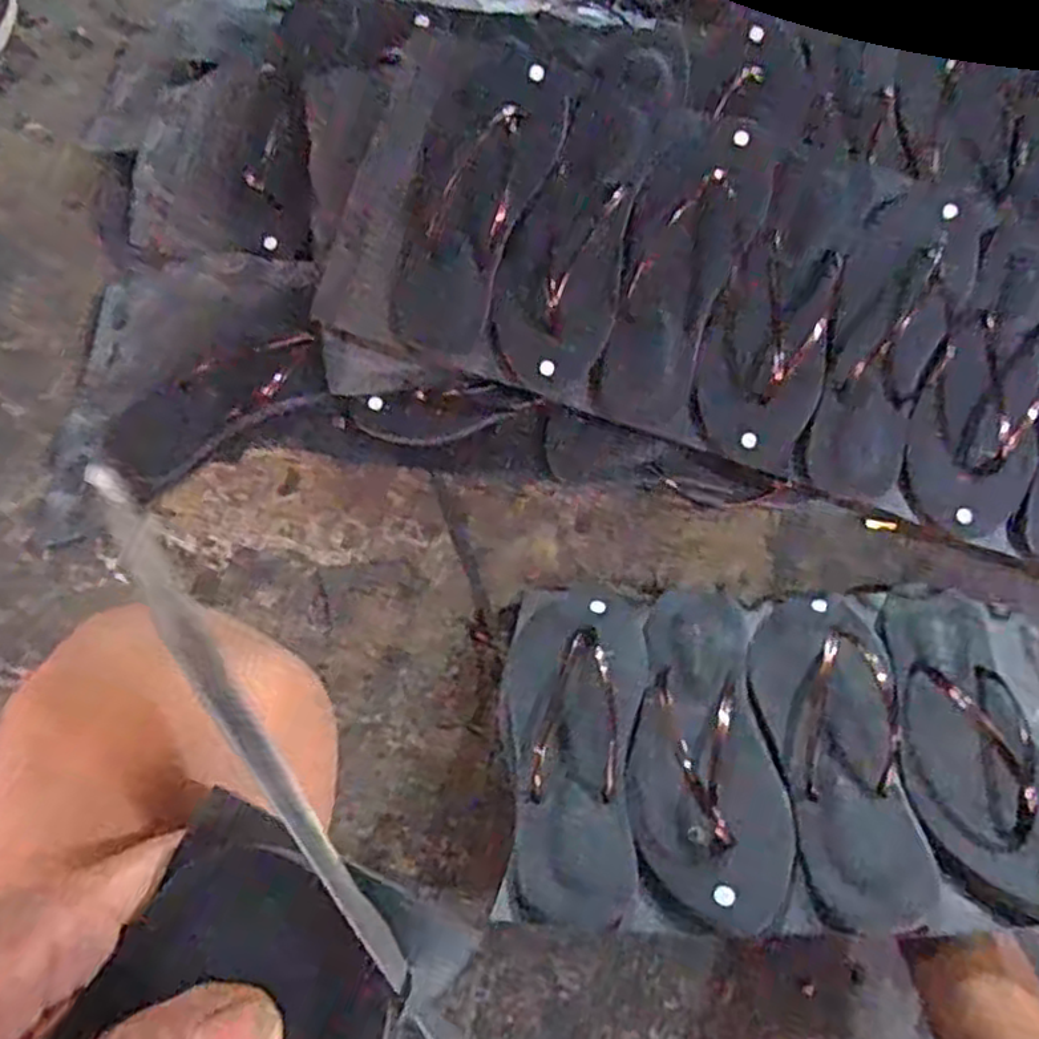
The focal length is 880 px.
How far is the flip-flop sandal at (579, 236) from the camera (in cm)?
74.5
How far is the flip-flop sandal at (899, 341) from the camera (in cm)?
71.5
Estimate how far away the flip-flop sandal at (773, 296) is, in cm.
71.6
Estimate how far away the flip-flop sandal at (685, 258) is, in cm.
73.2
